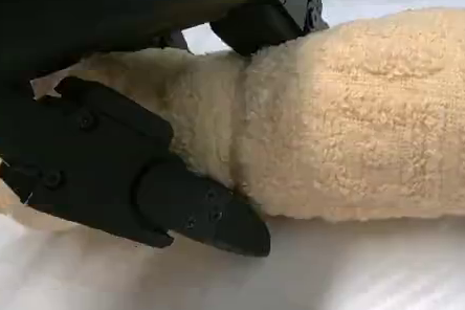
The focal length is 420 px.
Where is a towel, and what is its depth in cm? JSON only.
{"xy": [380, 114], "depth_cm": 10.9}
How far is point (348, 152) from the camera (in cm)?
11.3
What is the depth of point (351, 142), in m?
0.112
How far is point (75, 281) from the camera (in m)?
0.157
